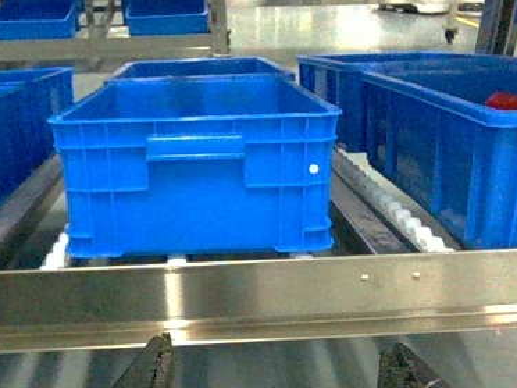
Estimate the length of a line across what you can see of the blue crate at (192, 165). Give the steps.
Real size ≈ 29.1 cm
Opposite edges: (64, 169), (329, 162)
Size in the image = sqrt((329 - 64)^2 + (169 - 162)^2) = 265 px
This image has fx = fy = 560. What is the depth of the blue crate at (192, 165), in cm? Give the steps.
Depth = focal length * real size / size in the image = 560 * 29.1 / 265 = 61.5 cm
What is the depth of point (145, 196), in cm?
62.5
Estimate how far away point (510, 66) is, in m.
1.034
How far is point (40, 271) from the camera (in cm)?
58.3
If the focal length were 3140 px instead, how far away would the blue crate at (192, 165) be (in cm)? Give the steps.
Depth = focal length * real size / size in the image = 3140 * 29.1 / 265 = 344.8 cm
